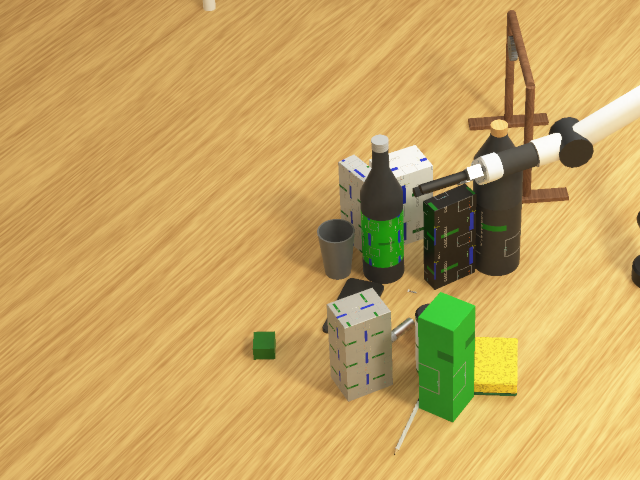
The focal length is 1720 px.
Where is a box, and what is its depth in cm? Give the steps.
Location: (360, 344)
Edge pixels: (329, 346), (391, 343)
Size in pixels = sqrt((391 - 329)^2 + (346 - 343)^2) = 62 px
True size ≈ 10.7 cm
Depth = focal length * true size / size in pixels = 1720 * 10.7 / 62 = 296.8 cm
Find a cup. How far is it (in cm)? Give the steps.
Location: (336, 247)
Edge pixels: (336, 219), (336, 279)
Size in pixels = 279 - 219 = 60 px
True size ≈ 11.0 cm
Depth = focal length * true size / size in pixels = 1720 * 11.0 / 60 = 315.3 cm
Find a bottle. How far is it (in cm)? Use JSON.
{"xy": [498, 212], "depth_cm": 304.4}
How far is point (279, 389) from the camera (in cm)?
294.7
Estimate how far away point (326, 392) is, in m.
2.936
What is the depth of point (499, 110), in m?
3.529
